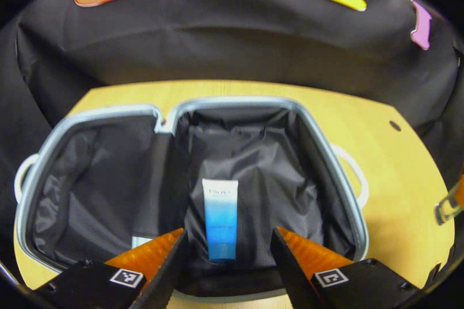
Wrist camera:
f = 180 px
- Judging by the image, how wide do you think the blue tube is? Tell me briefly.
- About 1.5 inches, judging by the image.
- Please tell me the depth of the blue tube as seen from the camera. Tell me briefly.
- Close to 8.1 inches.
